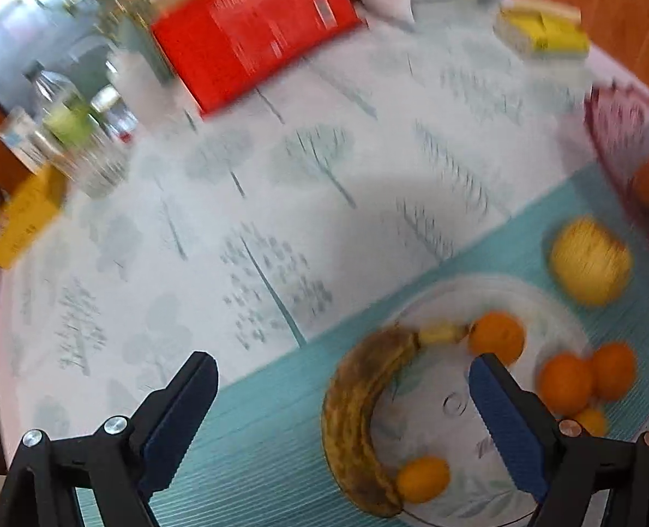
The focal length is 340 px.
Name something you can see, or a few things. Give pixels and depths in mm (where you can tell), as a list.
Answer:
- spotted banana (361,419): 196 mm
- red package (254,27): 341 mm
- yellow box (23,218)
- tree-print table (287,169): 332 mm

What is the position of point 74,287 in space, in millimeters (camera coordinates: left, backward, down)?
(307, -328, 29)

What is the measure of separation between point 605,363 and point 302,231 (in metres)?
0.273

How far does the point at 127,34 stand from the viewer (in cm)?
34.4

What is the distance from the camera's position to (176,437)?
0.078 metres

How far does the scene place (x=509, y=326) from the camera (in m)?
0.197

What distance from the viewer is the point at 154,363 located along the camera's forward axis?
0.879 ft

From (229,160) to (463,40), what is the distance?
0.390 metres

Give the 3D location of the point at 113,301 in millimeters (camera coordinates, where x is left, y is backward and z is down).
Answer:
(225, -306, 39)

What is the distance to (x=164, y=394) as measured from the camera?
84mm

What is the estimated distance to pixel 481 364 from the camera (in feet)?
0.326

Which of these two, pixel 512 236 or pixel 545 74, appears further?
pixel 545 74

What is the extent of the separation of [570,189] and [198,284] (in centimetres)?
37.5

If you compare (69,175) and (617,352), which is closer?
(617,352)

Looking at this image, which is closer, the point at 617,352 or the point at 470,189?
the point at 617,352

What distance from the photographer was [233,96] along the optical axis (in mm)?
412

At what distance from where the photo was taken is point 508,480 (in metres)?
0.178

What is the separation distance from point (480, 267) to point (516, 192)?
92mm
